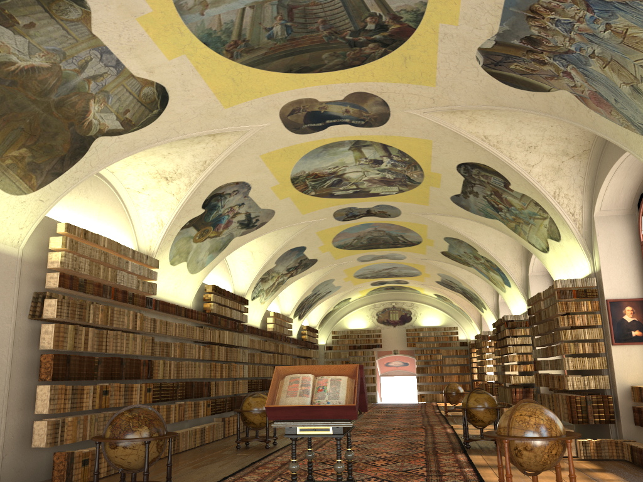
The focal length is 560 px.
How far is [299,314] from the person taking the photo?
31.5 metres

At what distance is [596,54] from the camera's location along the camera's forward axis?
780cm

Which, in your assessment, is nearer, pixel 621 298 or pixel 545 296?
pixel 621 298

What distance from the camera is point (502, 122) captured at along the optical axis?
11.7 metres

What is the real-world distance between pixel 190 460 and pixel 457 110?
31.7 ft

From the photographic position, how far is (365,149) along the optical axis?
1428 cm

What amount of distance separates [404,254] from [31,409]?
19.0 m

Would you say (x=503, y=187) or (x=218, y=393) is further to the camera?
(x=218, y=393)

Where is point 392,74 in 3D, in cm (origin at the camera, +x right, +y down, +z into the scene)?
(134, -338, 1057)

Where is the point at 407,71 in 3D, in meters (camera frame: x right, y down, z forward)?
(1.60, -3.37, 10.37)

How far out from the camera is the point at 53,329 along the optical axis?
33.4ft

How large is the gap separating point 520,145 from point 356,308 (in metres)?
27.6

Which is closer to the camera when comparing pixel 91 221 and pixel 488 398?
pixel 91 221

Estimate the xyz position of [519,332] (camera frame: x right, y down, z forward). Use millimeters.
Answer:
(7089, 2893, 19923)

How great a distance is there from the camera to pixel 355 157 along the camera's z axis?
1484 cm

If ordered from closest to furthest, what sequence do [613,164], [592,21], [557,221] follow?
[592,21] < [613,164] < [557,221]

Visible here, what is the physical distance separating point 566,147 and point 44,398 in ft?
37.8

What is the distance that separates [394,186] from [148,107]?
28.1 ft

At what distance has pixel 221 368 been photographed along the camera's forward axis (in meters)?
18.4

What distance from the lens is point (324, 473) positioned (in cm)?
1045

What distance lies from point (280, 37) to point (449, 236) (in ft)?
43.7

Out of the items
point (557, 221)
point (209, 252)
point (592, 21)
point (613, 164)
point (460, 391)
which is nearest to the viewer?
point (592, 21)

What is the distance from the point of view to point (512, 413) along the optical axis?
24.7 feet
